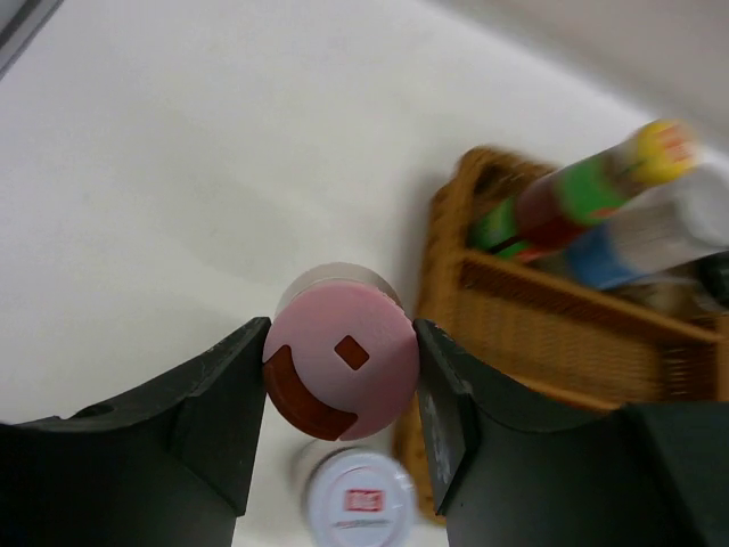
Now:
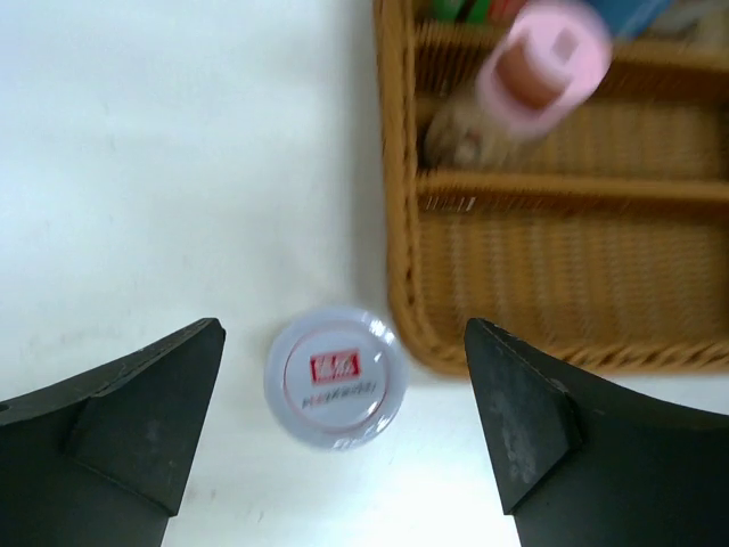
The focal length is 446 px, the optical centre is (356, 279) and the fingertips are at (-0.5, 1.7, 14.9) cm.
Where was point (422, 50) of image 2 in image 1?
[466, 263]
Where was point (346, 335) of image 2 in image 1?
[377, 479]
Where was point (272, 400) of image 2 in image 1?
[310, 517]
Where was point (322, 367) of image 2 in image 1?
[354, 499]
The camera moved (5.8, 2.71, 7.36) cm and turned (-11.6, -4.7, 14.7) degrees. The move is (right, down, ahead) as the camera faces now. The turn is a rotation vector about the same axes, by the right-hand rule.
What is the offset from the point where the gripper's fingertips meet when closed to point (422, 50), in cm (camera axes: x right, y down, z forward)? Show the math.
Match in image 1: (466, 263)
Lens distortion: small
Without the rotation = (466, 263) rotated by (11.6, 4.7, -14.7) degrees = (490, 136)
Parallax in y = 136 − 50 = 86 px
Pixels from centre = 136 − 279 = -143 px
Depth = (focal length × move down − pixels from centre × move ahead) ÷ parallax = (446 × 2.71 − (-143) × 7.36) ÷ 86 = (1208.66 − (-1052.48)) ÷ 86 = 2261.14 ÷ 86 = 26.3 cm
Right of the camera ≈ 3.9 cm
Down from the camera ≈ -13.7 cm
From the fingertips = (right, down, depth) − fingertips = (3.9, -13.7, 26.3) − (-0.5, 1.7, 14.9) = (4.4, -15.4, 11.4) cm
Between the fingers? no
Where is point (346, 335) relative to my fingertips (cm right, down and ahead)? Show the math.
Match in image 1: (377, 479)
Lens distortion: small
Without the rotation = (377, 479) rotated by (11.6, 4.7, -14.7) degrees = (448, 365)
Parallax in x = 448 − 346 = 102 px
Pixels from centre = 448 − 356 = 92 px
Depth = (focal length × move right − pixels from centre × move ahead) ÷ parallax = (446 × 5.8 − 92 × 7.36) ÷ 102 = (2586.8 − 677.12) ÷ 102 = 1909.68 ÷ 102 = 18.7 cm
Right of the camera = (x − centre x) × depth ÷ focal length = (346 − 356) × 18.7 ÷ 446 = -0.4 cm
Down from the camera = (y − centre y) × depth ÷ focal length = (335 − 279) × 18.7 ÷ 446 = 2.3 cm
From the fingertips = (right, down, depth) − fingertips = (-0.4, 2.3, 18.7) − (-0.5, 1.7, 14.9) = (0.1, 0.6, 3.8) cm
Between the fingers? no
